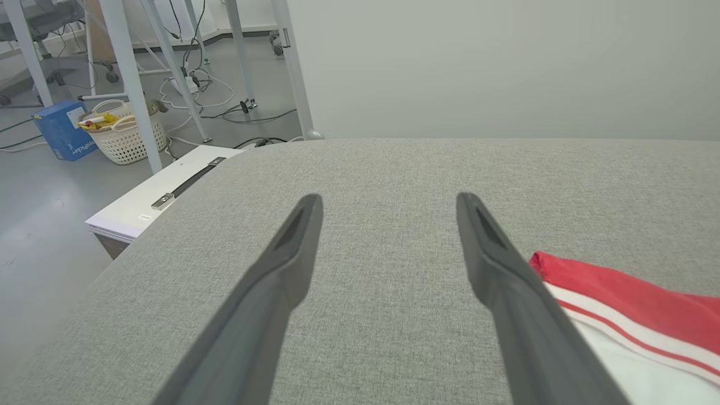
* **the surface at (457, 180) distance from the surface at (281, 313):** 28.5 centimetres.
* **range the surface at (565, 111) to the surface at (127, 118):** 140.1 centimetres.
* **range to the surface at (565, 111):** 57.3 centimetres.
